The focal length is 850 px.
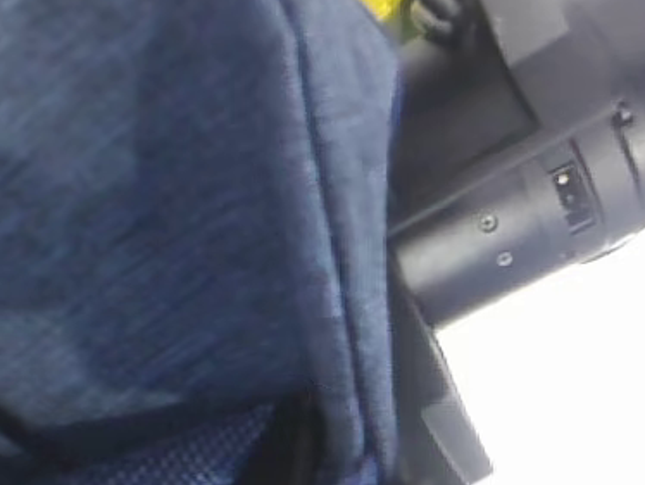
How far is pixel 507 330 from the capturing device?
1.062 feet

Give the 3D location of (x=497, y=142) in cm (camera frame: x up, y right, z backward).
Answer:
(1.8, 3.2, -15.4)

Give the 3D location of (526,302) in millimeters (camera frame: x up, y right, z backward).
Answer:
(-23, 79, -326)

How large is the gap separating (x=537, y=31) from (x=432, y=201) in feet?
0.118

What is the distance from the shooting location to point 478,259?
0.159m

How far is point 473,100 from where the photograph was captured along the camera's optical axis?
158mm

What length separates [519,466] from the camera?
32.4 centimetres

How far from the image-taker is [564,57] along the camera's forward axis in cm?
15.2

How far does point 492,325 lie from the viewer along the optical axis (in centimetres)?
32.1

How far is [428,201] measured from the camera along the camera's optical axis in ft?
0.514

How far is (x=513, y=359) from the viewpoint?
1.063 feet

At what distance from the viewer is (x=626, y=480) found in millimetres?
339

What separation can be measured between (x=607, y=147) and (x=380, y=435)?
77 millimetres

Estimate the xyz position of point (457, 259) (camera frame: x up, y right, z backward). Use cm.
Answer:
(-0.3, 2.5, -15.9)

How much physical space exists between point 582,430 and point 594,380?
2.0 cm
